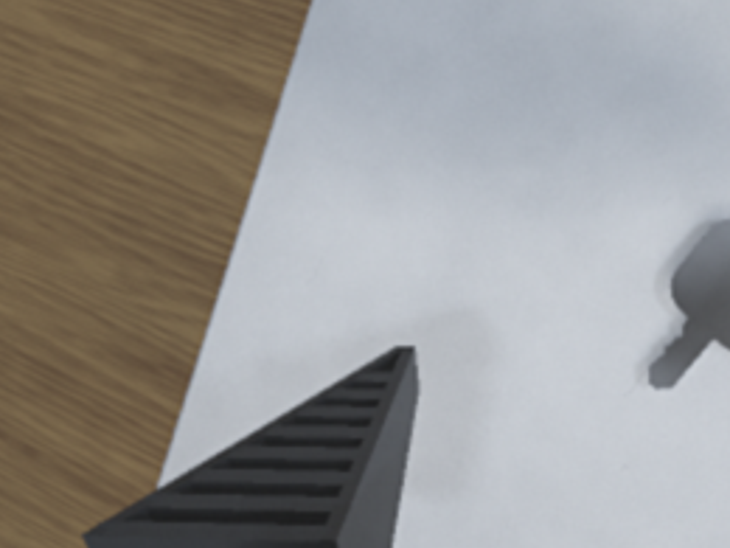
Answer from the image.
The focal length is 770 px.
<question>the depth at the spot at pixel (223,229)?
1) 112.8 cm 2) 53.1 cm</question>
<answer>1</answer>
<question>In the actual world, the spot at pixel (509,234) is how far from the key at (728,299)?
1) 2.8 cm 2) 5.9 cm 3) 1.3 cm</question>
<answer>2</answer>
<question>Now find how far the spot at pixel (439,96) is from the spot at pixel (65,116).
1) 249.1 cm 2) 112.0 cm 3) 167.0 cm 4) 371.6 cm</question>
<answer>2</answer>
